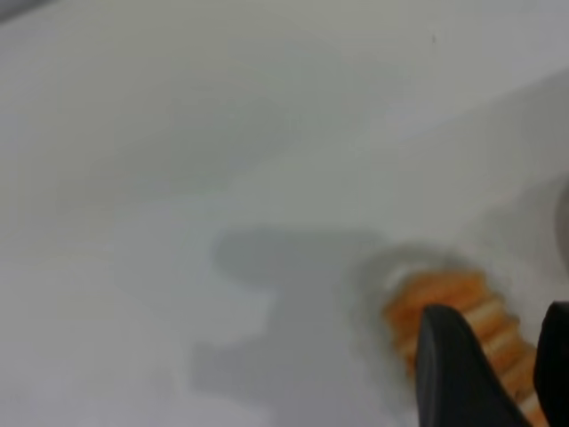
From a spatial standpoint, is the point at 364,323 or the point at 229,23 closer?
the point at 364,323

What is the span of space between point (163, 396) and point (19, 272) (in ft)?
0.364

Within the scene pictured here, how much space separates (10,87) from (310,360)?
246 mm

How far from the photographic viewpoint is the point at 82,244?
320 mm

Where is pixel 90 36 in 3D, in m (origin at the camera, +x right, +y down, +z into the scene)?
(-0.124, -0.114, 0.341)

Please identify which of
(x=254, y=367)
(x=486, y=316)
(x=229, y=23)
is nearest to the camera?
(x=486, y=316)

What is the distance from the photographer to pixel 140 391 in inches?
11.98

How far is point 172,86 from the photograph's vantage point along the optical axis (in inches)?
13.06

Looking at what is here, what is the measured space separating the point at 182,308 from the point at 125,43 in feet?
0.547

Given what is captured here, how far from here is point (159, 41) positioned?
1.106ft

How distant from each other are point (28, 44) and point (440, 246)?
28.0 cm

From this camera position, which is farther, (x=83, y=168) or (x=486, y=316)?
(x=83, y=168)

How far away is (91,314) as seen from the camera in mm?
313

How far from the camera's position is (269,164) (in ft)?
1.050

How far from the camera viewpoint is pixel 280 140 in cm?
32.2

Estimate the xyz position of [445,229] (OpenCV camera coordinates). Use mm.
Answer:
(87, 6, 308)

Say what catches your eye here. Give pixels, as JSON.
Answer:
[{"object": "bread", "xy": [444, 299]}]

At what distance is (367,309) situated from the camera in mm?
304
